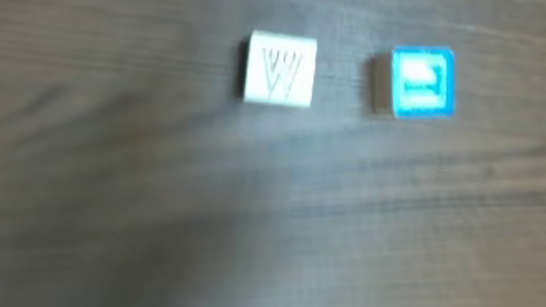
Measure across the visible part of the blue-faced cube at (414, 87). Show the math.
Actual span ≈ 3.2 cm
Edges: (414, 47), (414, 116)
Span in the image = 116 − 47 = 69 px
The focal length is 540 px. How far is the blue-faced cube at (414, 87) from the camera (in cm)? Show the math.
Distance from the camera = focal length × actual span / span in the image = 540 × 3.2 / 69 = 25.0 cm
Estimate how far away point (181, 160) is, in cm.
26.8
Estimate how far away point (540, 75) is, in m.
0.291
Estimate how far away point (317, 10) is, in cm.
27.1
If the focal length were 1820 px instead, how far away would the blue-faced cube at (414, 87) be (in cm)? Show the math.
Distance from the camera = focal length × actual span / span in the image = 1820 × 3.2 / 69 = 84.4 cm
